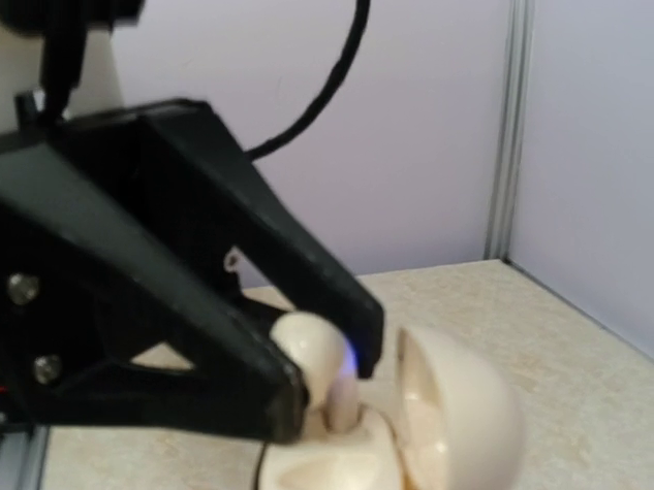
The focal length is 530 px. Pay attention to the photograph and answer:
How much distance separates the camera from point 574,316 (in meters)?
0.73

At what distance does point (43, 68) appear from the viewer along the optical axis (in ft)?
0.36

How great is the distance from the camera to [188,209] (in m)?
0.12

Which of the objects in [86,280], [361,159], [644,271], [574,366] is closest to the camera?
[86,280]

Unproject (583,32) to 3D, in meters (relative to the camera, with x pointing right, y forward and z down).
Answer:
(0.387, 0.717, -0.321)

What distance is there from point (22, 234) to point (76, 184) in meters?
0.01

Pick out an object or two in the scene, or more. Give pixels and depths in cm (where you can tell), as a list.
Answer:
- case (450, 416)
- bud (311, 359): 8.6 cm

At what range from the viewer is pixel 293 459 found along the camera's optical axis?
84 mm

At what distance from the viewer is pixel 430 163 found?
880 mm

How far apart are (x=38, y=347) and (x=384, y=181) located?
0.78 m

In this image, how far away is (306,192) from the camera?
32.31 inches

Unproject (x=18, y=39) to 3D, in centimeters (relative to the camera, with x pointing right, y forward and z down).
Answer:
(-7.2, 10.8, -4.8)

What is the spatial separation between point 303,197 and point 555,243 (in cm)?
42.3

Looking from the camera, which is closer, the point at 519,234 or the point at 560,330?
the point at 560,330

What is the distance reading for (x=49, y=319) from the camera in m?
0.10

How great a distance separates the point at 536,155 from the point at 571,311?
0.913 feet

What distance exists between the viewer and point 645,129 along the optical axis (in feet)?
2.09
